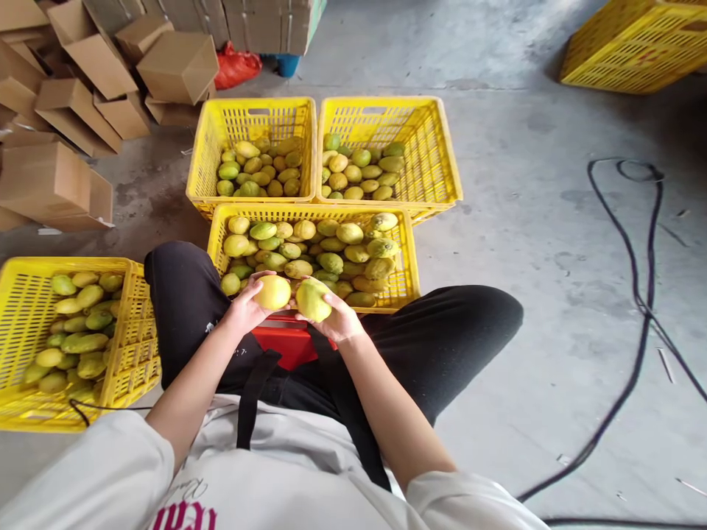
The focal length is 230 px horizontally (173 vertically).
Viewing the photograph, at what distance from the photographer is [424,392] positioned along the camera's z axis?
37.5cm

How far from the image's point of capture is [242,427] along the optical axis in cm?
23.6

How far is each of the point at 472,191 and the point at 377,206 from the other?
58.6cm

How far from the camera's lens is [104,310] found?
1.501 feet

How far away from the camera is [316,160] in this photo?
63.0 cm

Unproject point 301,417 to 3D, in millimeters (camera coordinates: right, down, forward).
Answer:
(-64, 258, 292)

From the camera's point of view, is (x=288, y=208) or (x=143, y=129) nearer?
(x=288, y=208)

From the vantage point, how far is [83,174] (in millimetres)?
485

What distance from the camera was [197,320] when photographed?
0.298 meters

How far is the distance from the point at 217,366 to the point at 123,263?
0.459 meters

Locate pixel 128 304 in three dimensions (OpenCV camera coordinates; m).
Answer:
(-0.529, 0.132, 0.404)

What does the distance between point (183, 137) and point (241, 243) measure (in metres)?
0.828

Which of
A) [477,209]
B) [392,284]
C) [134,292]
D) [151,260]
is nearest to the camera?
[151,260]

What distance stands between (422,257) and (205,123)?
0.908 m

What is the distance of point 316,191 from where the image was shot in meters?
0.603

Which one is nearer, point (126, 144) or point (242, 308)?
point (242, 308)

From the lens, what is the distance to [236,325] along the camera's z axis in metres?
0.312

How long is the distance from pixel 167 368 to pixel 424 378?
1.227ft

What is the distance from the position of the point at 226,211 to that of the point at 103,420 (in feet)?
1.908

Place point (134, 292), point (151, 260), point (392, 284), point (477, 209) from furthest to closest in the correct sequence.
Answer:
1. point (477, 209)
2. point (392, 284)
3. point (134, 292)
4. point (151, 260)

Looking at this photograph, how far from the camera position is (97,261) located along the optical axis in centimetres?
39.4

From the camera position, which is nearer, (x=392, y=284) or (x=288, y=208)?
(x=288, y=208)

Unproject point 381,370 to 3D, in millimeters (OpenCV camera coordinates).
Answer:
(34, 195, 364)
